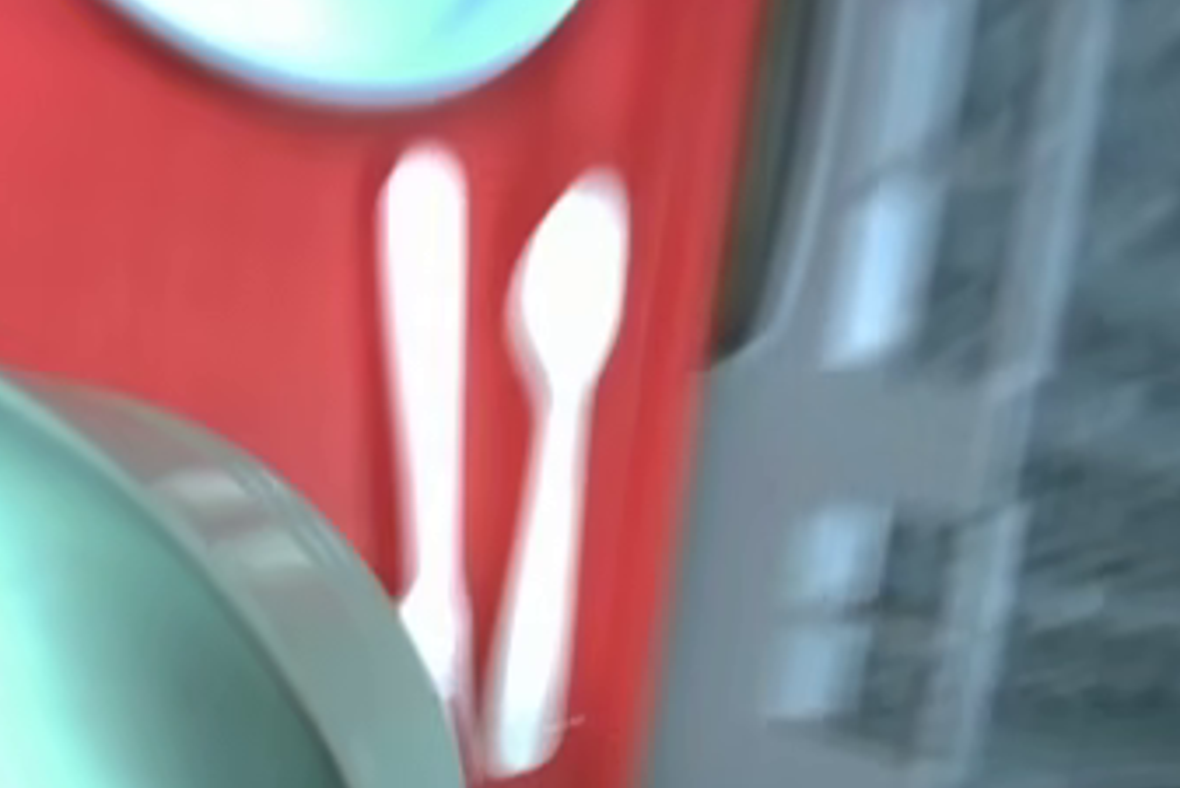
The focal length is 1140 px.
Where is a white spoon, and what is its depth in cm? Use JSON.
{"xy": [565, 306], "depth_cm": 30.2}
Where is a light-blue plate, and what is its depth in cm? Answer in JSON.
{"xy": [341, 12], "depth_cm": 25.8}
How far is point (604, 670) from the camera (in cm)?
33.0
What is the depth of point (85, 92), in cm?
23.4
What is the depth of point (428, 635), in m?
0.293
